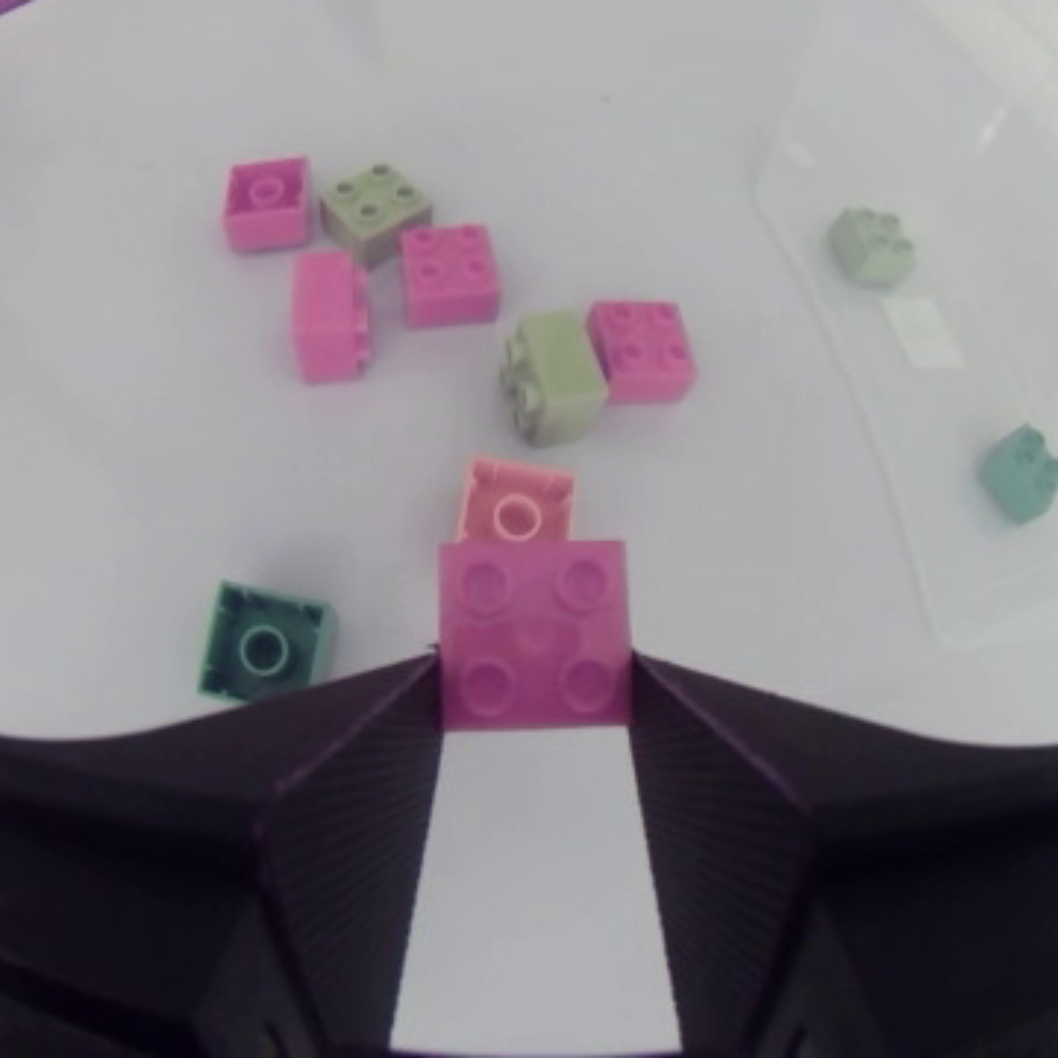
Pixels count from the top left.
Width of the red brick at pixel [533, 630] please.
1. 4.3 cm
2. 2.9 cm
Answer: 2. 2.9 cm
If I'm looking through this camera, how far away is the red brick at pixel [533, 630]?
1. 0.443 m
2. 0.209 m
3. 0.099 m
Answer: 3. 0.099 m
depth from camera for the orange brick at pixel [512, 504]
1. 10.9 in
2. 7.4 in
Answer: 2. 7.4 in
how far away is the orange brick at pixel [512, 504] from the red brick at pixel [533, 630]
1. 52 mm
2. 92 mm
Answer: 2. 92 mm
